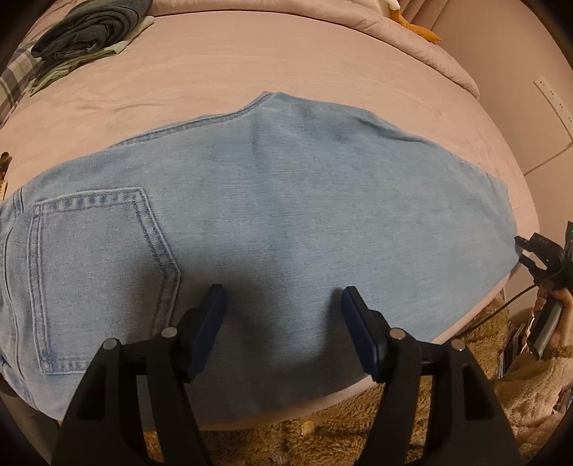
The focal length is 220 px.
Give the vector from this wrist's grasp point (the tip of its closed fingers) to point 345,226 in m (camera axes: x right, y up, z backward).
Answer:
(0.037, 0.041, -0.006)

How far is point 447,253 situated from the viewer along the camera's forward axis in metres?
0.15

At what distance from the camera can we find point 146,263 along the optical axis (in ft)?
0.32

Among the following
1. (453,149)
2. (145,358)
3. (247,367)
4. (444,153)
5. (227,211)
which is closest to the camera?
(145,358)

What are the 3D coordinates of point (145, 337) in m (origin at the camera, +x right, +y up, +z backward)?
(-0.071, -0.052, -0.086)

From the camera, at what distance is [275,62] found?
0.20 metres

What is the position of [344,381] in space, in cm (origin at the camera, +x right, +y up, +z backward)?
(3.3, -8.4, -10.3)

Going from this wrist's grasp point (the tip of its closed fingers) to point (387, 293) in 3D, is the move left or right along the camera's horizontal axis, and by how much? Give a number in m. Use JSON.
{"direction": "right", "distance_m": 0.064}

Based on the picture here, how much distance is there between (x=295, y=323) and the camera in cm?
10.9

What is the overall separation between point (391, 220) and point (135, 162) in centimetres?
17.4

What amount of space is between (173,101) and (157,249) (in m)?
0.14

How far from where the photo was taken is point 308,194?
0.14 metres

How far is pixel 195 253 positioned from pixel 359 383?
0.12m

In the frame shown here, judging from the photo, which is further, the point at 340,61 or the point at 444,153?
the point at 340,61

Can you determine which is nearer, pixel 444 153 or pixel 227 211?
pixel 227 211

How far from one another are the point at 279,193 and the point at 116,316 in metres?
0.12

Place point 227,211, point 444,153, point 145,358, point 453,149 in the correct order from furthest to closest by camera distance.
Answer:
point 453,149
point 444,153
point 227,211
point 145,358

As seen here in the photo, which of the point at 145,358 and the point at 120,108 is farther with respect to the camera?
the point at 120,108

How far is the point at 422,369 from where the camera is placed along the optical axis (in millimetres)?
61

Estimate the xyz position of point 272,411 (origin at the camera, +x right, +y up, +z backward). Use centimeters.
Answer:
(-0.8, -9.4, -9.0)

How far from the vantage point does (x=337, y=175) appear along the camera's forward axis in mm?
149

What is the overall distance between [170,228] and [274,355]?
0.09m

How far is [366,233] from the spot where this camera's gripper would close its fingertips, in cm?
6.4

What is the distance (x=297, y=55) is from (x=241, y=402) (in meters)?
0.36

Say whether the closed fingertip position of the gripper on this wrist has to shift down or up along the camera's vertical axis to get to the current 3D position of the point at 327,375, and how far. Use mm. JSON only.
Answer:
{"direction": "down", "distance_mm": 42}

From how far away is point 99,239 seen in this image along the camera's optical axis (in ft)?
0.28

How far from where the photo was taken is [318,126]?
0.492 ft
